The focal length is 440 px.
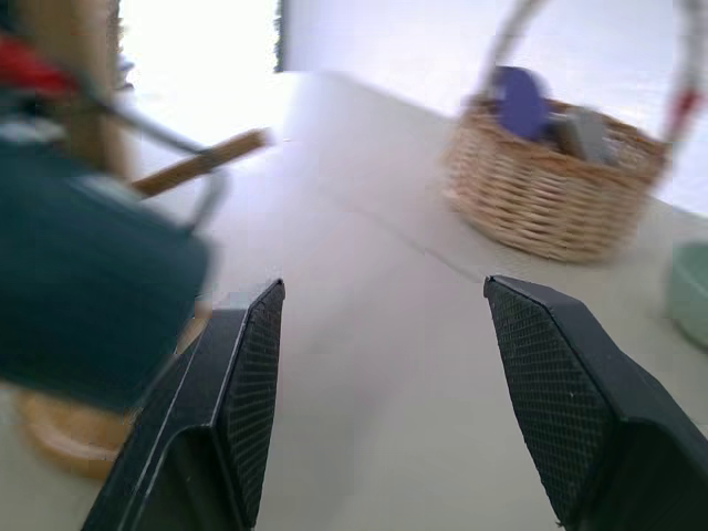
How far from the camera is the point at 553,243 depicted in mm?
404

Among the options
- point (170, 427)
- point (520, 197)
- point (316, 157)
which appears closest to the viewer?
point (170, 427)

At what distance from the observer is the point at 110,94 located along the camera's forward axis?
6.42 inches

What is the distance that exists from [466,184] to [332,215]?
0.431 ft

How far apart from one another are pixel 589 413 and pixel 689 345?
0.362 m

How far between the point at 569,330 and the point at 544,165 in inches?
13.13

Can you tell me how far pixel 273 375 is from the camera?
86 millimetres

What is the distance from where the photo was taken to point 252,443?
71 millimetres

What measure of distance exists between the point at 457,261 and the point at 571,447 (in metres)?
0.338

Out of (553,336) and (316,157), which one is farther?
(316,157)

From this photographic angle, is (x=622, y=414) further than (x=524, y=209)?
No

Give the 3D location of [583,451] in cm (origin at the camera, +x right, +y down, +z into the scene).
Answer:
(3.4, 2.7, 6.3)

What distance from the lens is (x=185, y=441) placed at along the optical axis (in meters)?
0.057

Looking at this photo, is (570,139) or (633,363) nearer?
(633,363)

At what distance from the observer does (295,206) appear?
17.14 inches

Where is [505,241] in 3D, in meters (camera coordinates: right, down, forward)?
(0.149, -0.022, 0.413)

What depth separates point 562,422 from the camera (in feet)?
0.225

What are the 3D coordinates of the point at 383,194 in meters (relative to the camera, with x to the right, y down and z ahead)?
(0.039, -0.078, 0.482)

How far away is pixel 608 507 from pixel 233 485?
0.178ft

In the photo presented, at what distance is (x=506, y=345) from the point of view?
3.69 inches

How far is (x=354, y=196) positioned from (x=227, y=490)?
419 mm

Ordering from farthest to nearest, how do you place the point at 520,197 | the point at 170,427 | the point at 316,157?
the point at 316,157, the point at 520,197, the point at 170,427

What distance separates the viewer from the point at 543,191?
380mm
